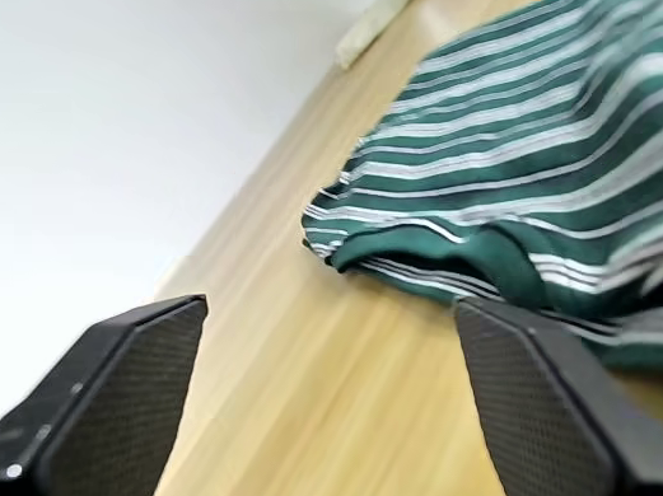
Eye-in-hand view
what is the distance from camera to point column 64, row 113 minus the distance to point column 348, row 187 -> approx. 20.2 cm
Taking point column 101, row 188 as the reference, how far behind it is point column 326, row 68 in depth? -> approx. 19.8 cm
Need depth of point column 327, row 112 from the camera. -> approx. 60.9 cm
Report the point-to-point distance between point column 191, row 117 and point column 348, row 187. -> approx. 42.6 cm
